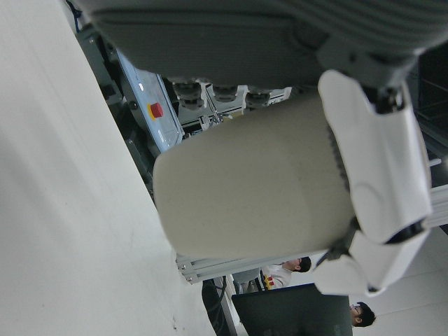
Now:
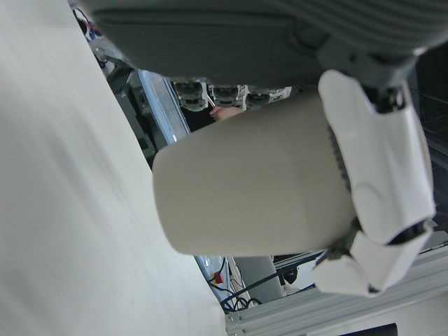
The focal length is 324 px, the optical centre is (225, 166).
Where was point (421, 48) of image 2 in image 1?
on the gripper
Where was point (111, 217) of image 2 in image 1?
[54, 136]
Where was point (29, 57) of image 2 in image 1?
out of view
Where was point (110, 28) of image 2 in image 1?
on the gripper
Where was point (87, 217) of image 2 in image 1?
[26, 129]
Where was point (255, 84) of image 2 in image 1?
on the gripper
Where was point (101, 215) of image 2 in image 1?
[42, 131]
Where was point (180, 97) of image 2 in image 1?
on the gripper
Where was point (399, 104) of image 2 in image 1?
on the gripper
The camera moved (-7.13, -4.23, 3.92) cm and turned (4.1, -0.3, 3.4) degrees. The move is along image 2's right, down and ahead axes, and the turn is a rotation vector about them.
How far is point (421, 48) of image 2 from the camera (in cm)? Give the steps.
Same point in image 1: it moves with the camera, so can't triangulate
Estimated depth ≈ 6.2 cm
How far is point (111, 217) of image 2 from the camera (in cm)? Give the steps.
Same point in image 1: (54, 136)
Lens distortion: small
Without the rotation = (54, 136) rotated by (-4.1, 0.3, -3.4) degrees = (56, 169)
Shift in x = 56 - 111 = -55 px
Pixels from centre = 56 - 225 = -169 px
Depth = (focal length · move right - pixels from centre · move ahead) / shift = (324 · (-7.13) - (-169) · 3.92) / (-55) = (-2310.12 - (-662.48)) / (-55) = -1647.64 / (-55) = 30.0 cm
